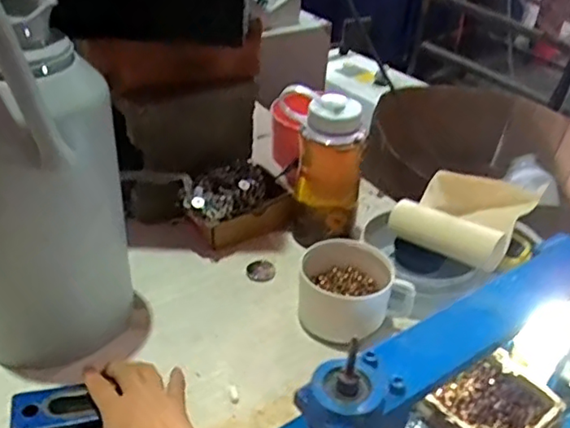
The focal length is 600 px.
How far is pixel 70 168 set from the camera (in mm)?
513

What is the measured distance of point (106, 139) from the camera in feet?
1.96

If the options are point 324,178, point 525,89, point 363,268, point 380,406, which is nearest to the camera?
point 380,406

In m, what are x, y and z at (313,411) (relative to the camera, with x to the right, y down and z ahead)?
(0.019, 0.133, 0.402)

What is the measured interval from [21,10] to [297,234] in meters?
0.45

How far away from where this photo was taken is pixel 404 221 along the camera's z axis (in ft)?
2.56

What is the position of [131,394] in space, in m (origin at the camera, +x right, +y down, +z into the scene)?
(-0.143, 0.168, 0.562)

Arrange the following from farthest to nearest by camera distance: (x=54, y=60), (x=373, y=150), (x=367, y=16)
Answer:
1. (x=367, y=16)
2. (x=373, y=150)
3. (x=54, y=60)

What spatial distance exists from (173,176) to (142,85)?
12.7 cm

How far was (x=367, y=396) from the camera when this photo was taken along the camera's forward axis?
1.319 feet

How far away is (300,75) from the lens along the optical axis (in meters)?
1.64

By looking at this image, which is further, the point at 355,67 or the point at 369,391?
the point at 355,67

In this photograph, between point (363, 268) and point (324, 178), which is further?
point (324, 178)

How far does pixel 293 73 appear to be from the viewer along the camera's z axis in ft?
5.38

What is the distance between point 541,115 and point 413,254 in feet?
2.99

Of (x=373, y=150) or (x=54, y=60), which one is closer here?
(x=54, y=60)

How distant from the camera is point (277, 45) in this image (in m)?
1.56

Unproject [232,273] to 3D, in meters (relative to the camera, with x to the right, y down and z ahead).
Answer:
(-0.070, 0.079, 0.791)

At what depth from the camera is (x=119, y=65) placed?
2.439 feet

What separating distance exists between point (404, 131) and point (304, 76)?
375 mm

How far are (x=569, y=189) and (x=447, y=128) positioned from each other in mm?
387

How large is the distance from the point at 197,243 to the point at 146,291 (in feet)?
0.39

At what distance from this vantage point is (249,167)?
34.47 inches
